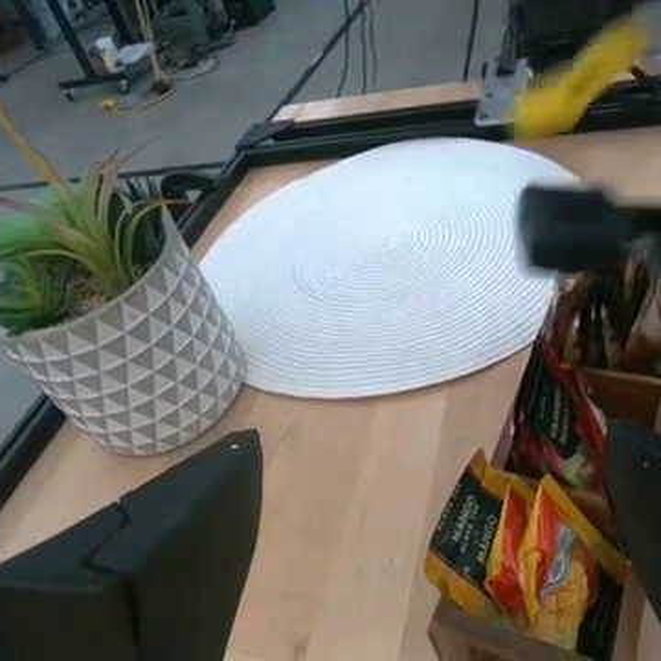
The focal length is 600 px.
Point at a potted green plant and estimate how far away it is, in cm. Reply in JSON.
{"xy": [107, 322], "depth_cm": 34.2}
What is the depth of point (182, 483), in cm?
8.0
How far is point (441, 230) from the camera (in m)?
0.542
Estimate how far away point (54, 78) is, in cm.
504.6
